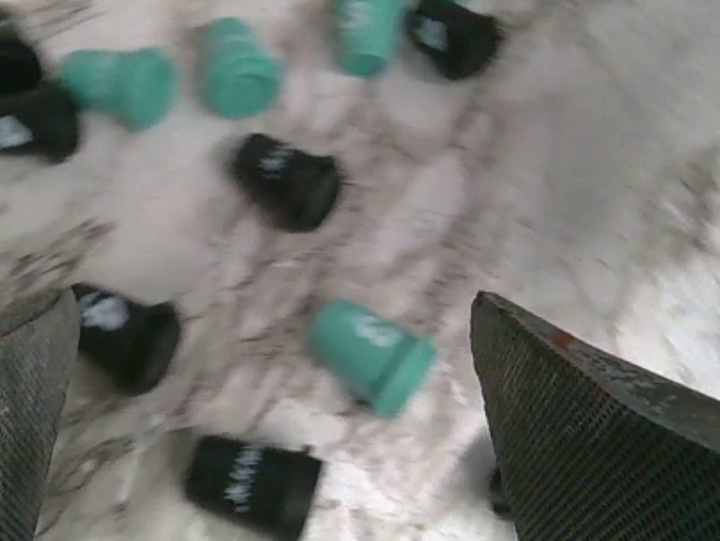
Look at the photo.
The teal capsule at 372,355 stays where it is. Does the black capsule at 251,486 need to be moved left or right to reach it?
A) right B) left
A
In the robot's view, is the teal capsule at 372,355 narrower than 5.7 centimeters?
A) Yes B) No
A
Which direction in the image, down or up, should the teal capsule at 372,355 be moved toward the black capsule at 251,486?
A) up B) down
B
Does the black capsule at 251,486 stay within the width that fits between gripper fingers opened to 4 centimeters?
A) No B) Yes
B
